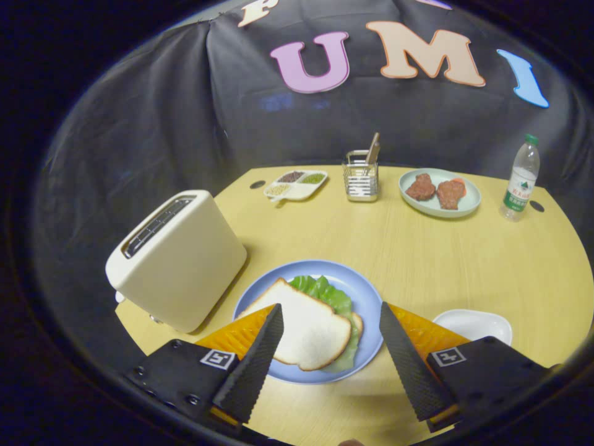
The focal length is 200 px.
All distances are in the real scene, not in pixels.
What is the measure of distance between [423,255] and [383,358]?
0.209m

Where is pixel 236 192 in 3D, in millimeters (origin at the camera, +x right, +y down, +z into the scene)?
(-211, -119, 667)

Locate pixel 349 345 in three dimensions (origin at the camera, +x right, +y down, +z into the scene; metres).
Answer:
(0.054, 0.167, 0.193)

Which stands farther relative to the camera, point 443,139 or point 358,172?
point 443,139

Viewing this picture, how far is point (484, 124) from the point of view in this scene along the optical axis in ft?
1.121

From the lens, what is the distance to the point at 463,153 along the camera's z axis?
47.0 cm

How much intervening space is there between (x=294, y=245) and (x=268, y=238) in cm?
6.7

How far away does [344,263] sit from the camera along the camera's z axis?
12.92 inches

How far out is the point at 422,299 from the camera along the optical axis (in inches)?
9.15

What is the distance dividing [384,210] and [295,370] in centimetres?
38.7

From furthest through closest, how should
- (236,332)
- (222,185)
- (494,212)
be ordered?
(222,185) > (494,212) > (236,332)

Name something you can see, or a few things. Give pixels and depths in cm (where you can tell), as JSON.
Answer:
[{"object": "glossy blue plate", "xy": [362, 297], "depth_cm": 25.0}, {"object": "shiny wire-metal utensil holder", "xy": [361, 181]}, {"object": "pale wood-grain tabletop", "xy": [417, 248], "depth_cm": 31.0}]

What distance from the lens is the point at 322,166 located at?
2.178 feet

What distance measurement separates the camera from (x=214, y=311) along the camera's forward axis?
0.994ft

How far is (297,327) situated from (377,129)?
0.686m

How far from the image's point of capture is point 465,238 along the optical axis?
0.933 feet

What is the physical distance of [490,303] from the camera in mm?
175

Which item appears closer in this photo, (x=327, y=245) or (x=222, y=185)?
(x=327, y=245)
